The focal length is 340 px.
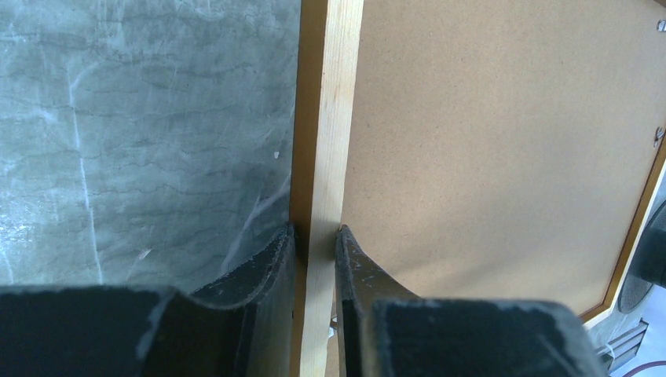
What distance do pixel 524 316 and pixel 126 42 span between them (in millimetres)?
124

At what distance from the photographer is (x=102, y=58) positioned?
102mm

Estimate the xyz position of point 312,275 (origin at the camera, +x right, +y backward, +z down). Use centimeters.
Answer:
(-0.8, -14.5, 3.6)

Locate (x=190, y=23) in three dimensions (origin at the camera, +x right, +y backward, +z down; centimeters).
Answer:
(-4.7, -11.1, -5.6)

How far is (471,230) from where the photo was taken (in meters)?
0.214

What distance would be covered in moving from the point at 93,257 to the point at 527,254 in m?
0.279

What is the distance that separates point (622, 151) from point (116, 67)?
38.9 centimetres

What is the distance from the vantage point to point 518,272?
26.5 centimetres

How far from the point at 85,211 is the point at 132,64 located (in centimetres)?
5.0

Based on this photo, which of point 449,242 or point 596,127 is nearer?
point 449,242

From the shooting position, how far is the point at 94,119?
4.14 inches

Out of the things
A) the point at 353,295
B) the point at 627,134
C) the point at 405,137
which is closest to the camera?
the point at 353,295

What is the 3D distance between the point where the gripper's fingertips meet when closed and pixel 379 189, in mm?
37

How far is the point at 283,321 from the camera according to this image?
3.77 inches

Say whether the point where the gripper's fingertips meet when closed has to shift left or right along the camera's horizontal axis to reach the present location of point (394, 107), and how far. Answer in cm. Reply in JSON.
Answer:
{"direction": "right", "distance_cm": 3.5}

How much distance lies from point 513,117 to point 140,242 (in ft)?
0.679

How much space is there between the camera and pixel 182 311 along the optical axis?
0.128 feet

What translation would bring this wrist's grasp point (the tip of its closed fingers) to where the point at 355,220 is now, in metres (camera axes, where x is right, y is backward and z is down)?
(0.017, -0.012, -0.003)

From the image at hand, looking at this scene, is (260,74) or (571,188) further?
(571,188)

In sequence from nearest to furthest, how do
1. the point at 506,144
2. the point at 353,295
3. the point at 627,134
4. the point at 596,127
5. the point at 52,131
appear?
the point at 353,295 < the point at 52,131 < the point at 506,144 < the point at 596,127 < the point at 627,134

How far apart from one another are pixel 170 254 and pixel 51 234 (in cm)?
3.7

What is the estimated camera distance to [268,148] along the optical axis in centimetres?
13.9

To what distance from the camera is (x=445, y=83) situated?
6.56 inches

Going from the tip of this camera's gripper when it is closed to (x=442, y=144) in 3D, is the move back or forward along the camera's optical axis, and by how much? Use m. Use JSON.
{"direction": "forward", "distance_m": 0.028}

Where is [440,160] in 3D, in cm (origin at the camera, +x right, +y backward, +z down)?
(5.8, -18.1, -1.6)

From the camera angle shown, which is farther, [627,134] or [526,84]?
[627,134]

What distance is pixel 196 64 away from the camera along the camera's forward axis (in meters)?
0.116
